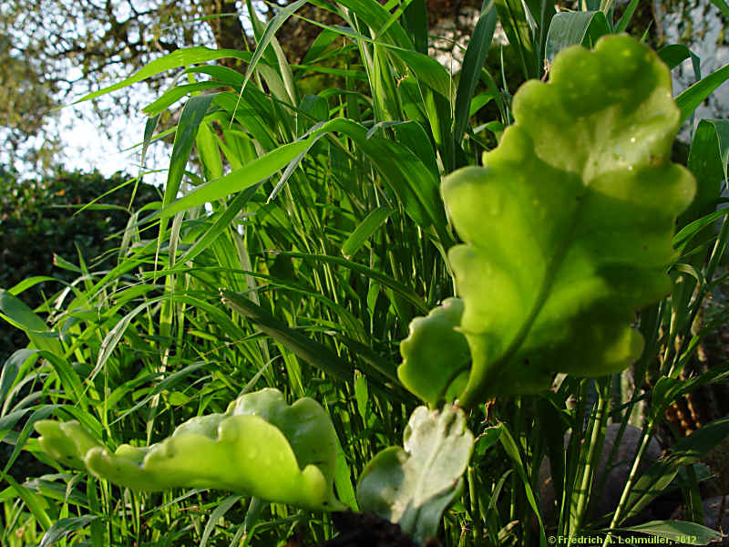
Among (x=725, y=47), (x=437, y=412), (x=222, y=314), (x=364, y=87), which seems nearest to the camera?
(x=437, y=412)

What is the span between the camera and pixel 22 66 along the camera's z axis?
520 cm

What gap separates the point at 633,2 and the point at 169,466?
31.1 inches

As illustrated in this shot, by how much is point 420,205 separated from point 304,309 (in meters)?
0.50

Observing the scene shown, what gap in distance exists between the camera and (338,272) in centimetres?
86

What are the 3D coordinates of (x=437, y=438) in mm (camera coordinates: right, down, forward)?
(33, 74, 260)

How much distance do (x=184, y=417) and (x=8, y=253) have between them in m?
3.27

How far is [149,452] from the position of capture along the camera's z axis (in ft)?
0.81

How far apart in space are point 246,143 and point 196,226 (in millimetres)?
193

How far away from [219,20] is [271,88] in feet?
12.4

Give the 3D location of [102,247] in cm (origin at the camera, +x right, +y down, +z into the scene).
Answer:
(-179, -18, 398)

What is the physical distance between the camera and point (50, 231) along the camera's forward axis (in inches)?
151

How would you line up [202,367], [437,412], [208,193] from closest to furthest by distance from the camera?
[437,412], [208,193], [202,367]

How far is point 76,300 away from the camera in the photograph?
3.51 feet

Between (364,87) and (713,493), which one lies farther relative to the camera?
(364,87)

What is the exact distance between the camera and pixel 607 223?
24 cm

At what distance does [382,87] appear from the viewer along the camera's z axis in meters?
0.74

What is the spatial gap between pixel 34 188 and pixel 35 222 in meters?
0.38

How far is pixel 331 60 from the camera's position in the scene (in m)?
3.86

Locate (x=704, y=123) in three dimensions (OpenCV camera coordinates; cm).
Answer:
(39, -17, 67)

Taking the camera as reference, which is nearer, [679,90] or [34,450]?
[34,450]

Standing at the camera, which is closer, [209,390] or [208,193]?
[208,193]

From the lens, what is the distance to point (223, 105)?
846 millimetres
